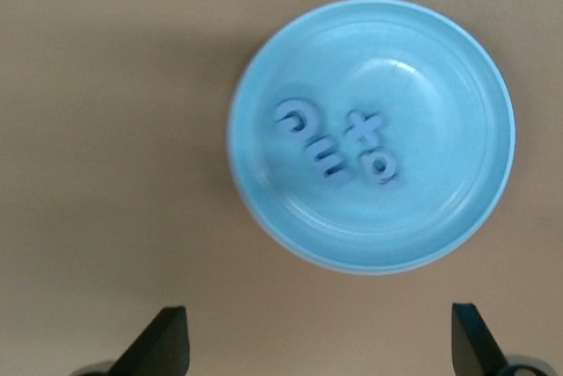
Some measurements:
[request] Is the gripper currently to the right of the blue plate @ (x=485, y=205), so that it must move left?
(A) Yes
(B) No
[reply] B
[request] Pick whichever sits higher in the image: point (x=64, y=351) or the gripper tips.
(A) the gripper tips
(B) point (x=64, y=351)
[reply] A
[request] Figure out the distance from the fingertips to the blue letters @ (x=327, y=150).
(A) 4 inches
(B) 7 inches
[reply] B
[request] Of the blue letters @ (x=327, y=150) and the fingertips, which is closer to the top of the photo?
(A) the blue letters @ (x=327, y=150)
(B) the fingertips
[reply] A
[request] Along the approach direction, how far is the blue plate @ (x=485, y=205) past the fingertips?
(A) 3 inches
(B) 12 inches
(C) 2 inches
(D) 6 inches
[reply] D
